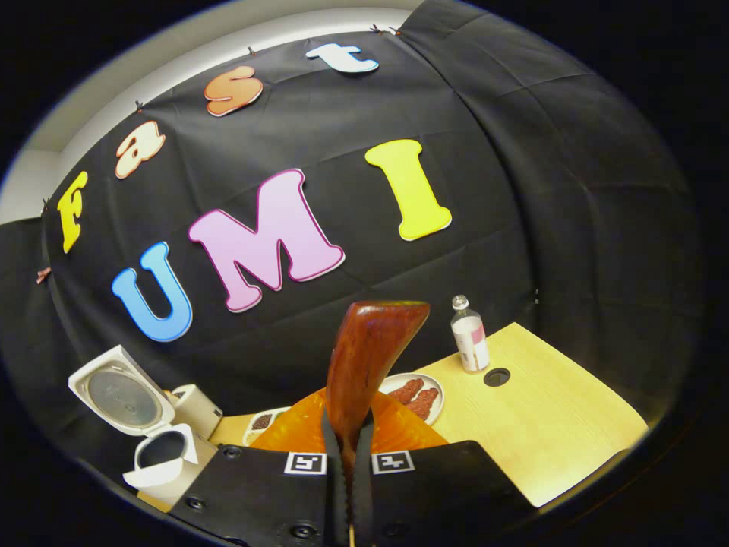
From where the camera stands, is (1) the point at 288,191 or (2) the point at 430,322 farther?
(2) the point at 430,322

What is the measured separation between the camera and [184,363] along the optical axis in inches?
22.62

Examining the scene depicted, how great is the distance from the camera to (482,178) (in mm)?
598

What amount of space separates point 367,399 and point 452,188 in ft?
2.107

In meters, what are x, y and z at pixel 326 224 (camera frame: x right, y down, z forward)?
(-0.091, -0.135, 0.572)

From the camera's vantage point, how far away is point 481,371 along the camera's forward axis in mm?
417

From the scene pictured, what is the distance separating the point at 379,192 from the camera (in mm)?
573

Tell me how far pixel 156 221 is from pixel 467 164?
3.039ft

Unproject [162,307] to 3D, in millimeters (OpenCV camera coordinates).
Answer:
(-612, 114, 541)

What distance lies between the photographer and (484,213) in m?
0.614

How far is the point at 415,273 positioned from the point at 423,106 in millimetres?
571

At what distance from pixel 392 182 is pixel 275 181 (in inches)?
11.51

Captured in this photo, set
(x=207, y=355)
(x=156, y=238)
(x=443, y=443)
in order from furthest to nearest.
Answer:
1. (x=207, y=355)
2. (x=156, y=238)
3. (x=443, y=443)

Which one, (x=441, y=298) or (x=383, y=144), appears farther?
(x=441, y=298)

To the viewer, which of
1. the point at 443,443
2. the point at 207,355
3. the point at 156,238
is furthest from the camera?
the point at 207,355

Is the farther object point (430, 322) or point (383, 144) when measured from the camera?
point (430, 322)

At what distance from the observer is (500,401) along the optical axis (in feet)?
1.052

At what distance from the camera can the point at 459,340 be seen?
0.420 m

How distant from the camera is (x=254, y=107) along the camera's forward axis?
0.488 metres

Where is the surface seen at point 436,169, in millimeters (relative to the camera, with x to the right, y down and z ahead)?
(197, -317, 579)

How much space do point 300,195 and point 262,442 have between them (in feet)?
1.892

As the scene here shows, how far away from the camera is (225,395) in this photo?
2.045 feet

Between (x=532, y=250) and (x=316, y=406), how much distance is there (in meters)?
0.796
